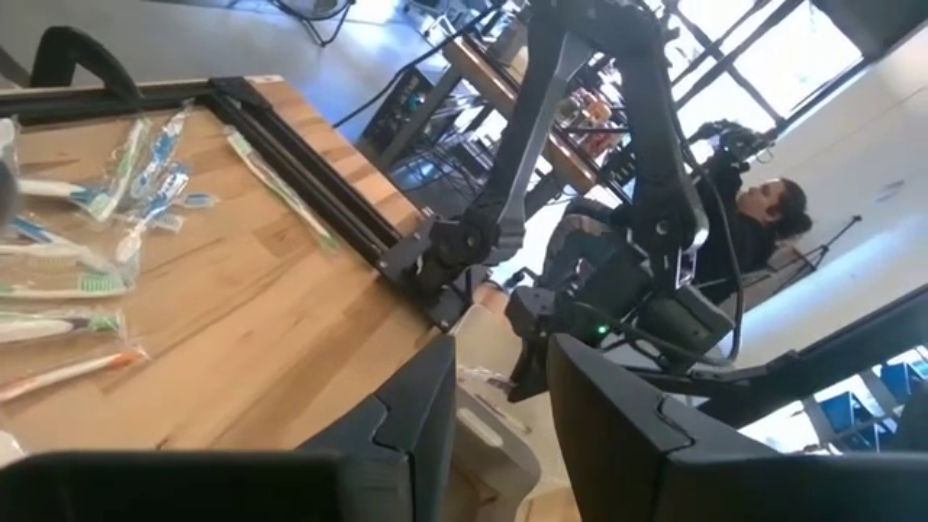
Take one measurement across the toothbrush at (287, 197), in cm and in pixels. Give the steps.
Real size ≈ 19.8 cm
Edges: (226, 132), (334, 247)
Size in the image = √((334 − 226)² + (247 − 132)²) = 158 px
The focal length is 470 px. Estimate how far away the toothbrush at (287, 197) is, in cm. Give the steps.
Depth = focal length × real size ÷ size in the image = 470 × 19.8 ÷ 158 = 58.9 cm
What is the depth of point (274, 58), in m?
2.454
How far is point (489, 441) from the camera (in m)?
0.465
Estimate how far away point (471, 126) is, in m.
2.949
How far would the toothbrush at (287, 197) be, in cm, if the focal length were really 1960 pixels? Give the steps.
Depth = focal length × real size ÷ size in the image = 1960 × 19.8 ÷ 158 = 245.6 cm
